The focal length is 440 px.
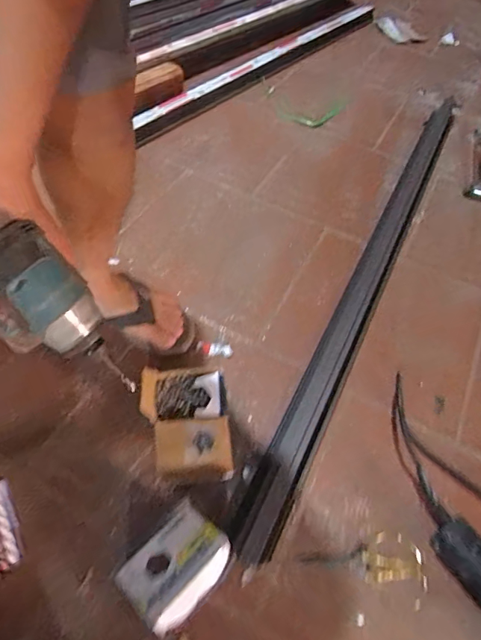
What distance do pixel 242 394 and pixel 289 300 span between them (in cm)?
24.1

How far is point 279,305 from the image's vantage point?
950 millimetres

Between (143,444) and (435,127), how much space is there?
1.332m

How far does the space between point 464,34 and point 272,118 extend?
1.355 m

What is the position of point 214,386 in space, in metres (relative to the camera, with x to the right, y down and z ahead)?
(-0.044, 0.114, 0.752)

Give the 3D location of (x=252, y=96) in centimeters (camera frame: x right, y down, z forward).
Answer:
(3.9, -76.3, 151.0)

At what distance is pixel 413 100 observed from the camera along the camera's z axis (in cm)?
161.8

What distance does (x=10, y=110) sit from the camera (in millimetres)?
328

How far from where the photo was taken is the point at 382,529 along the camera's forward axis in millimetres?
690

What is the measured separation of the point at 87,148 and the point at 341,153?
1015 millimetres

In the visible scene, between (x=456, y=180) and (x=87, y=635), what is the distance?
1.424m

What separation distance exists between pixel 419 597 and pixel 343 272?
61.6 cm

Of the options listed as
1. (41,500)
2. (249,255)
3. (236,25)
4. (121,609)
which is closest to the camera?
(121,609)

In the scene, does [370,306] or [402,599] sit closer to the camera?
[402,599]

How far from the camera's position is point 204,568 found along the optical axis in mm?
524

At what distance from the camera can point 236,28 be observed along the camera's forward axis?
1.662 metres

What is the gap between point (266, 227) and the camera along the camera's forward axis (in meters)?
1.081

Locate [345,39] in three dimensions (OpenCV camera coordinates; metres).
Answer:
(0.423, -1.131, 1.784)

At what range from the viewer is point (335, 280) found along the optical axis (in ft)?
3.194

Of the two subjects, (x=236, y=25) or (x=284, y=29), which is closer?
(x=236, y=25)

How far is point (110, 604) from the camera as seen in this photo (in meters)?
0.595

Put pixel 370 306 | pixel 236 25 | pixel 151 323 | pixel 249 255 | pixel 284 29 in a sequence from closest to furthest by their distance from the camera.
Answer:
1. pixel 151 323
2. pixel 370 306
3. pixel 249 255
4. pixel 236 25
5. pixel 284 29

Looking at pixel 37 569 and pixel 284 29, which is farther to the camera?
pixel 284 29
